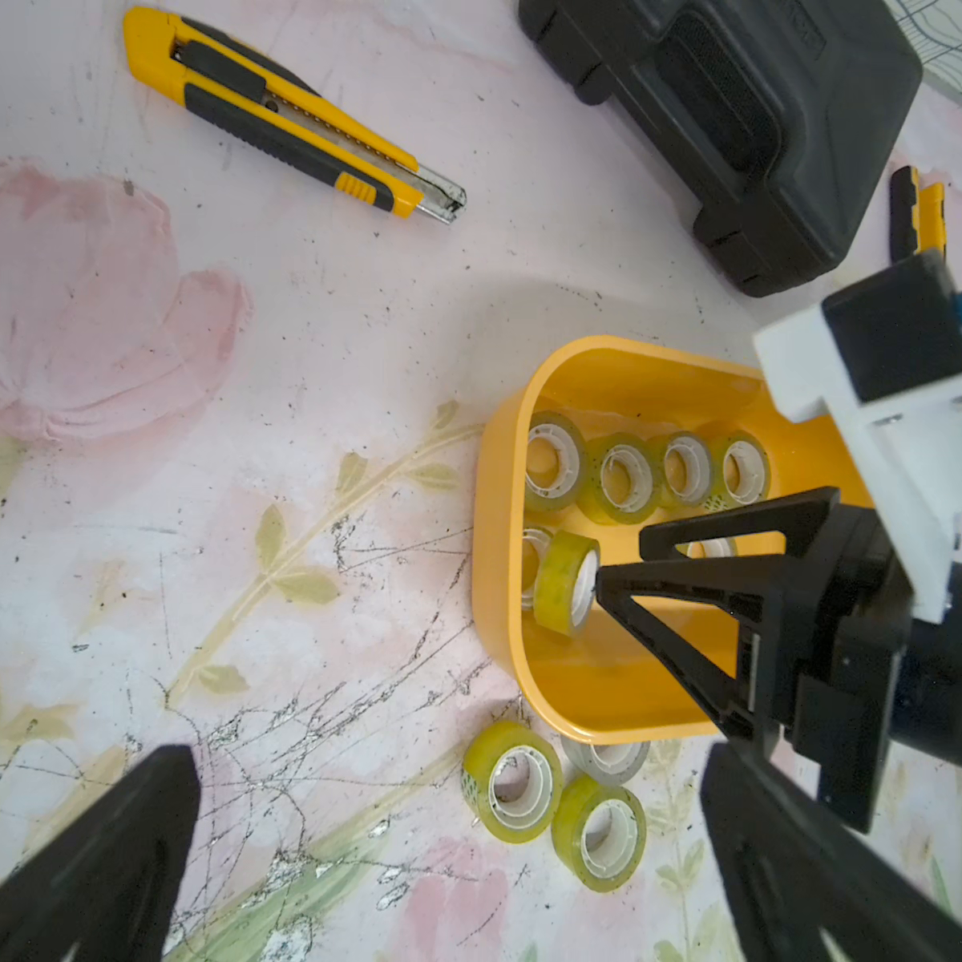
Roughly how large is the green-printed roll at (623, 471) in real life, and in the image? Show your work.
Physical span ≈ 4.5 cm
Opposite edges: (614, 522), (630, 434)
Span in pixels = √((630 - 614)² + (522 - 434)²) = 89 px
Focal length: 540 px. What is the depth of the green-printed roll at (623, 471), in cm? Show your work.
Depth = focal length × physical span / span in pixels = 540 × 4.5 / 89 = 27.3 cm
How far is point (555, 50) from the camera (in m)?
0.301
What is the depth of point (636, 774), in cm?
30.0
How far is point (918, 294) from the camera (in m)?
0.148
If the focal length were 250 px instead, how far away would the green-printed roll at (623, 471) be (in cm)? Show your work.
Depth = focal length × physical span / span in pixels = 250 × 4.5 / 89 = 12.6 cm
